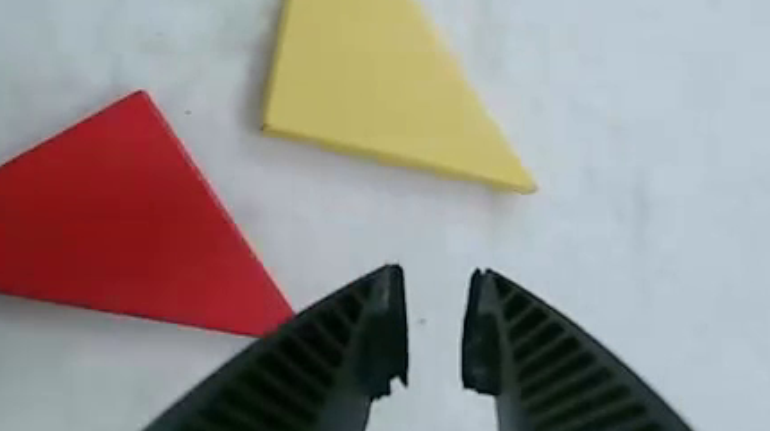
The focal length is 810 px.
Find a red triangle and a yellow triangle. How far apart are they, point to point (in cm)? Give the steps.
Red triangle: at (95, 219), depth: about 17.0 cm
Yellow triangle: at (375, 58), depth: about 19.2 cm
Gap in the image plane: about 6.7 cm
Depth gap = 19.2 - 17.0 = 2.2 cm
Straight-line distance = sqrt(gap in the image plane^2 + depth gap^2) = sqrt(6.7^2 + 2.2^2) = 7.1 cm
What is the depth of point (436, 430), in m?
0.20
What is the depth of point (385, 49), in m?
0.19
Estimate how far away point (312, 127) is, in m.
0.19
